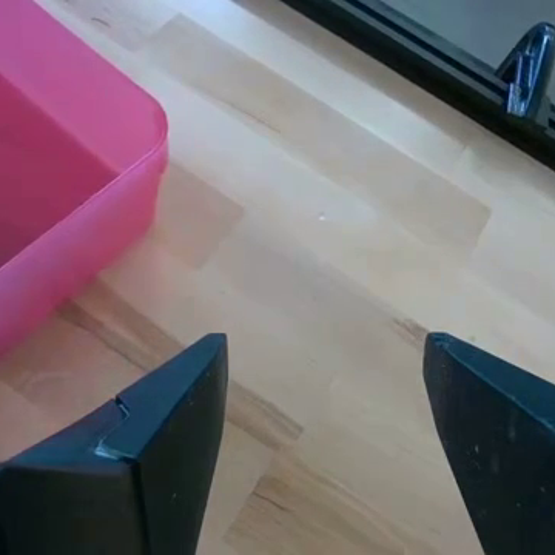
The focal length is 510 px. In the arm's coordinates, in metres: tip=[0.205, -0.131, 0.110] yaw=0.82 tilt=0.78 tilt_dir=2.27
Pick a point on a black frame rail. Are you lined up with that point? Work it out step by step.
Black frame rail: pixel (500, 94)
Spot straight below the gripper: (281, 431)
Error right in the image ≈ 0.130 m
Error up in the image ≈ 0.196 m
Image right, in the arm's axes = (cos(yaw), sin(yaw)) = (cos(0.82), sin(0.82)) = (0.682, 0.731)
Image up, in the arm's axes = (-sin(yaw), cos(yaw)) = (-0.731, 0.682)
Move = error right × image right + error up × image up = 0.130 × (0.682, 0.731) + 0.196 × (-0.731, 0.682) = (-0.055, 0.229) m
Goal = tip + move = (0.205, -0.131) + (-0.055, 0.229) = (0.150, 0.098) m
Distance to move = √((-0.055)² + 0.229²) = 0.236 m
Lined up (within 0.02 m)? 0.236 ≥ 0.02, so no
